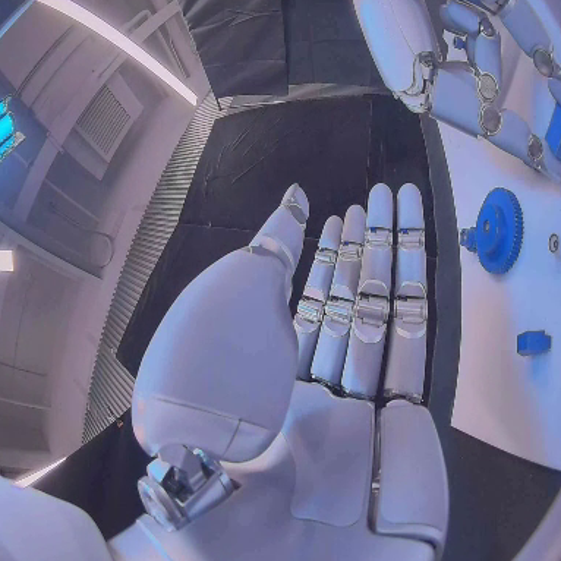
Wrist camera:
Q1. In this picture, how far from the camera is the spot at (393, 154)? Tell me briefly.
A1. Maybe 70.7 cm.

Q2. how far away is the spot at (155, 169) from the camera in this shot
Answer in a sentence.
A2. I'd say 148.4 cm.

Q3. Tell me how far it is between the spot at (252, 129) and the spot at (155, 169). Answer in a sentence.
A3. I'd say 105.9 cm.

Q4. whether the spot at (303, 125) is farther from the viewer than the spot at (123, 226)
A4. No.

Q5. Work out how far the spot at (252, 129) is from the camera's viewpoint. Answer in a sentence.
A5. It's 106.5 cm away.

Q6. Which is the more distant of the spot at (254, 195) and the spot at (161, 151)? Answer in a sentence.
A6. The spot at (161, 151) is further.

